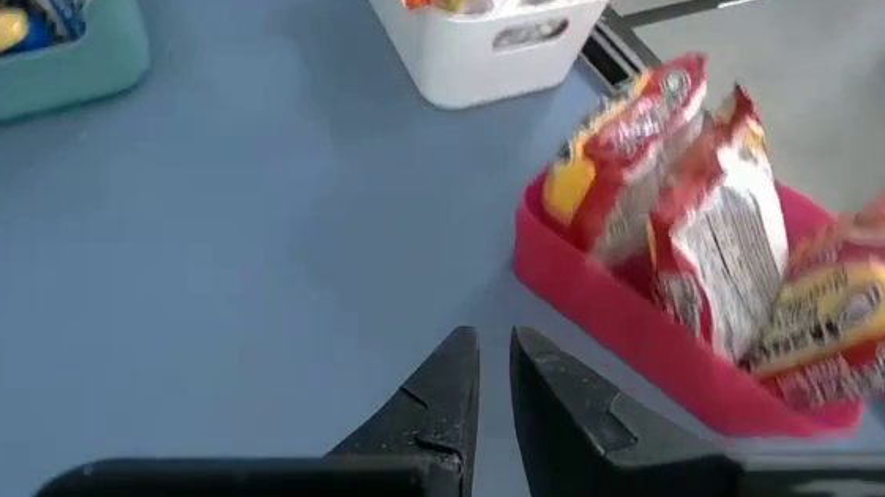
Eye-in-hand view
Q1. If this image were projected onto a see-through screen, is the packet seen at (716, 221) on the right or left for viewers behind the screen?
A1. Left

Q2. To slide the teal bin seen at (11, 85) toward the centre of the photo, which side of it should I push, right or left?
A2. Left

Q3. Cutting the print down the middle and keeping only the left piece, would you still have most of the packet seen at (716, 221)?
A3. No

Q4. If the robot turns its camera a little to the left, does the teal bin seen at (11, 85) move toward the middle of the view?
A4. Yes

